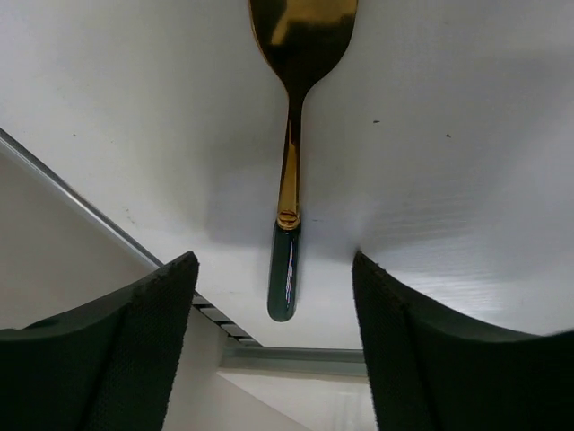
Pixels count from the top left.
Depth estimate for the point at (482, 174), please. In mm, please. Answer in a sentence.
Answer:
The range from the camera to the point at (482, 174) is 102 millimetres.
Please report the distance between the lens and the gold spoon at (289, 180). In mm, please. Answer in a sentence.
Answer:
The camera sees the gold spoon at (289, 180) at a depth of 116 millimetres.
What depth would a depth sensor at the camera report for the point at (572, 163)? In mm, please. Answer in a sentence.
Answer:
Looking through the camera, the point at (572, 163) is about 93 millimetres away.
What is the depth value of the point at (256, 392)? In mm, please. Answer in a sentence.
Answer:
The point at (256, 392) appears at a camera distance of 355 millimetres.
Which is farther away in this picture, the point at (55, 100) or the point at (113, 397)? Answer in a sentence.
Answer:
Ranking the point at (55, 100) and the point at (113, 397) by depth, the farther comes out as the point at (55, 100).
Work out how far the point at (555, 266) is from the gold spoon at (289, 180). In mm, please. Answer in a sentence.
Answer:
The distance from the point at (555, 266) to the gold spoon at (289, 180) is 102 millimetres.
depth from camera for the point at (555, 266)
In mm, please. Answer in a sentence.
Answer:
From the viewpoint of this photo, the point at (555, 266) is 127 millimetres away.
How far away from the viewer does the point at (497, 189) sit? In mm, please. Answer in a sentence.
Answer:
The point at (497, 189) appears at a camera distance of 105 millimetres.
